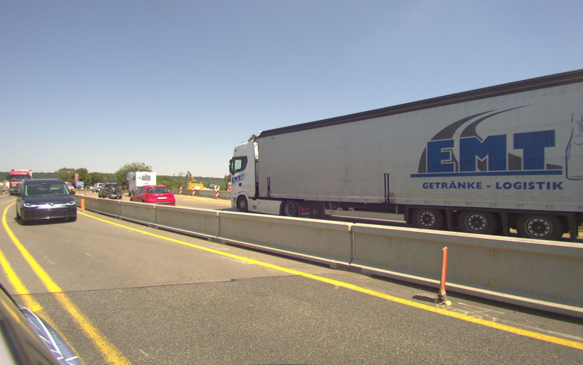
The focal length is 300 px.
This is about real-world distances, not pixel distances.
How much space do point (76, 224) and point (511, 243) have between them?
14.6 meters

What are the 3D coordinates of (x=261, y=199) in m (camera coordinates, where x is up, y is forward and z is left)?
(-0.87, 14.73, 1.24)

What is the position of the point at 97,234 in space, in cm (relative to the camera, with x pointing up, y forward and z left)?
(-165, 979, 612)

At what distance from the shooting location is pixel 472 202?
8129 mm

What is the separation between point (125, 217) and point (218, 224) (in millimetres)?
7245

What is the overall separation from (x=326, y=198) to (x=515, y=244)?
26.9 feet

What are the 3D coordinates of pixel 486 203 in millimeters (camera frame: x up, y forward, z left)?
(-556, 7939, -5221)

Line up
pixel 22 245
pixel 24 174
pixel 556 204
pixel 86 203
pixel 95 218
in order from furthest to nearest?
1. pixel 24 174
2. pixel 86 203
3. pixel 95 218
4. pixel 22 245
5. pixel 556 204

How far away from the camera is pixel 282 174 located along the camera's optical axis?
13438 mm

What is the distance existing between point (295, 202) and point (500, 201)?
886cm

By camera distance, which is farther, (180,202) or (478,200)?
(180,202)

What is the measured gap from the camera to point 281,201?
14788 mm

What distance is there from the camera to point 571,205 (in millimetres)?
6749

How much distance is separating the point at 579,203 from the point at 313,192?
7655 millimetres

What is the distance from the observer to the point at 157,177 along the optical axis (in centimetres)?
3631

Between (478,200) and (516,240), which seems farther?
(478,200)

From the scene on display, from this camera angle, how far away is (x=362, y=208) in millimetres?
10875

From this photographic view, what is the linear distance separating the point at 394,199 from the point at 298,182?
430 cm

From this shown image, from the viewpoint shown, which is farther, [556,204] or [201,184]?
[201,184]

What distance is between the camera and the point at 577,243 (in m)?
3.31

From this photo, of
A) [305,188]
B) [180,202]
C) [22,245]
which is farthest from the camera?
[180,202]

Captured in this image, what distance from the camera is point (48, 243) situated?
8232mm

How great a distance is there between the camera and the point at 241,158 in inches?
633
